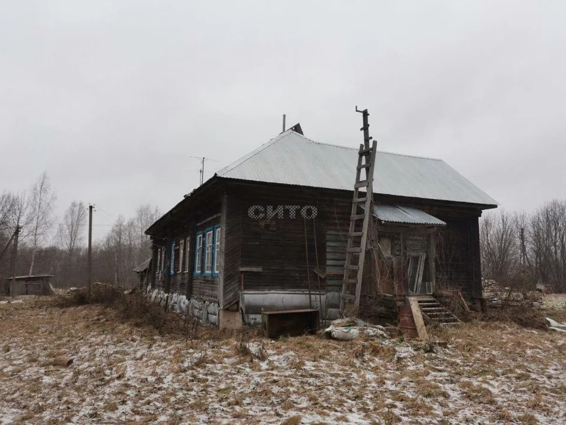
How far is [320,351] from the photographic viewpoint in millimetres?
7796

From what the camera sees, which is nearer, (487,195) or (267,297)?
(267,297)

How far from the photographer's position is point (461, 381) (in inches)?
243

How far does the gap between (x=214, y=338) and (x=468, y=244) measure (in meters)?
10.6

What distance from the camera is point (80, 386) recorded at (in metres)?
6.25

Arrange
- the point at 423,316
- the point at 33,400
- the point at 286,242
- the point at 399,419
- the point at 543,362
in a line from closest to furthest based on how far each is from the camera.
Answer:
the point at 399,419 < the point at 33,400 < the point at 543,362 < the point at 423,316 < the point at 286,242

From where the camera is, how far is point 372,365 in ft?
23.2

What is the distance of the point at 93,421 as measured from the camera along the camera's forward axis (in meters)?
4.85

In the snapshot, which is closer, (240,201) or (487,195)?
(240,201)

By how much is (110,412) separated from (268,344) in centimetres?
371

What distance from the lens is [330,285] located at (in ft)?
40.6

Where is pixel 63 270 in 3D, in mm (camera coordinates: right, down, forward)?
(-29366, 7749, 54717)

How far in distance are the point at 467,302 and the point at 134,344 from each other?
9.67 m

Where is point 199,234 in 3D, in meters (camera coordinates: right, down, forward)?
(-3.03, 0.80, 14.81)

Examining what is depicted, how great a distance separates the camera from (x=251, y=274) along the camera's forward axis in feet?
37.9

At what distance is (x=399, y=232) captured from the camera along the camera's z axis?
12.7m

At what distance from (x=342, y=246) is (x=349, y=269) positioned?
181 cm

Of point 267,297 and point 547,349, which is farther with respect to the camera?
point 267,297

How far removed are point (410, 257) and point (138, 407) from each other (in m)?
9.39

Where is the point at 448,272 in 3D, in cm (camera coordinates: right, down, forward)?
(598, 216, 1476)

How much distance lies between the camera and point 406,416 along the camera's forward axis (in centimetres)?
491

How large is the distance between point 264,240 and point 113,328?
187 inches

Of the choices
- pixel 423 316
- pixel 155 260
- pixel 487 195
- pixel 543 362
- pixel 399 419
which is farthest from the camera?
pixel 155 260
